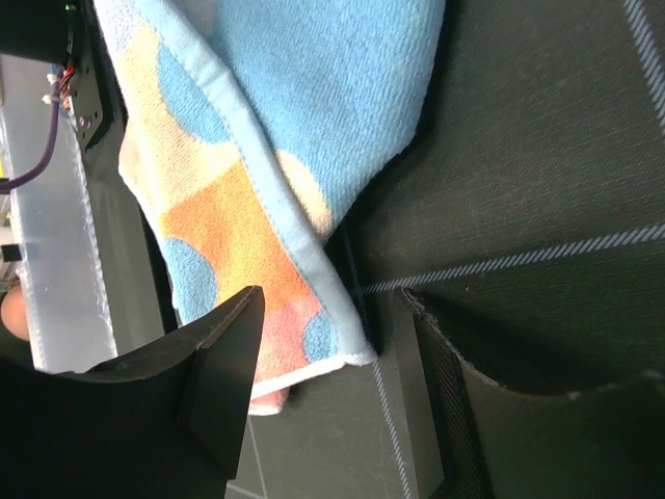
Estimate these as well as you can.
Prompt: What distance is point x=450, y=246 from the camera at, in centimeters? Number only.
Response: 13.6

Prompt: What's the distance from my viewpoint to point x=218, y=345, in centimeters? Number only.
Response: 9.2

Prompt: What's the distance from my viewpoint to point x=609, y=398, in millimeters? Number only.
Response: 39

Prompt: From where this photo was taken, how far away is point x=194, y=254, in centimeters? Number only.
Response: 18.8

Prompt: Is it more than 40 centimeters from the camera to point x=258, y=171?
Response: no

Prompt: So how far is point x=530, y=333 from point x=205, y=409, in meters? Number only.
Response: 0.093

